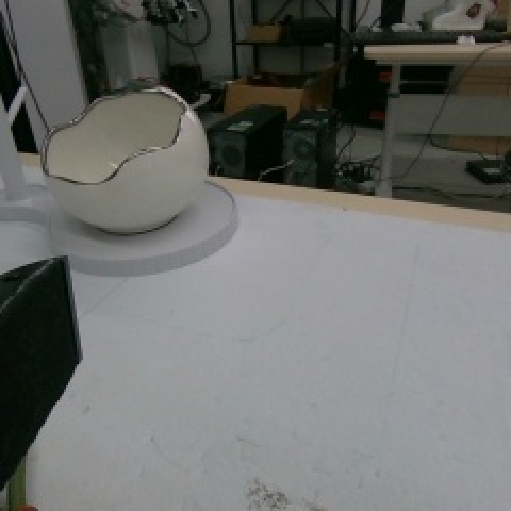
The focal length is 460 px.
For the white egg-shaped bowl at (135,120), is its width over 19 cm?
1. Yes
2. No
2.
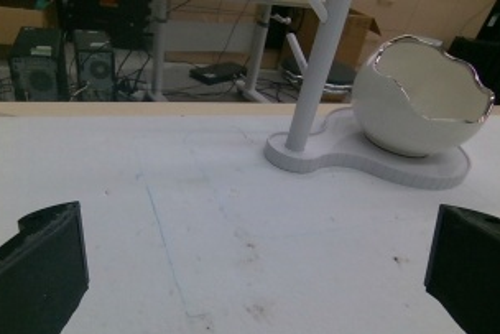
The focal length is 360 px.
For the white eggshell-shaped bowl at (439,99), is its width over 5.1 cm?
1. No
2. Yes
2.
